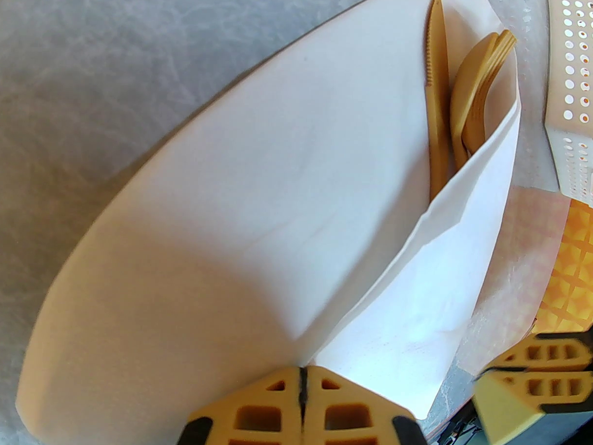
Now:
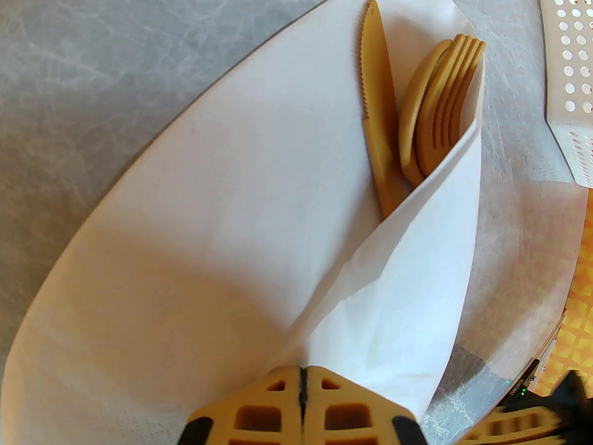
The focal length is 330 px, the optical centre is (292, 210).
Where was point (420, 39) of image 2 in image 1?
[465, 33]
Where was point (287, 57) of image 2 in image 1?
[376, 21]
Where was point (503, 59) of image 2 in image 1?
[518, 64]
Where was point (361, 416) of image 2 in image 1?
on the gripper
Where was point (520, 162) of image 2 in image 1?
[521, 159]
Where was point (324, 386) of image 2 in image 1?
on the gripper
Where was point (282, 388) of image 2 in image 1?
on the gripper
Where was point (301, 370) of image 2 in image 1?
on the gripper
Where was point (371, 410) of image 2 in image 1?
on the gripper
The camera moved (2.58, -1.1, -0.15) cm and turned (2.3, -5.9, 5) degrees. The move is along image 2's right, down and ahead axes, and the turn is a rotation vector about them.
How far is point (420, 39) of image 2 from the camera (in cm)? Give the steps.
Same point in image 1: (465, 33)
Lens distortion: too large to triangulate
Depth ≈ 9.4 cm
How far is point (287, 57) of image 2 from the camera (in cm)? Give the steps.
Same point in image 1: (376, 21)
Lens distortion: too large to triangulate
Depth ≈ 7.2 cm
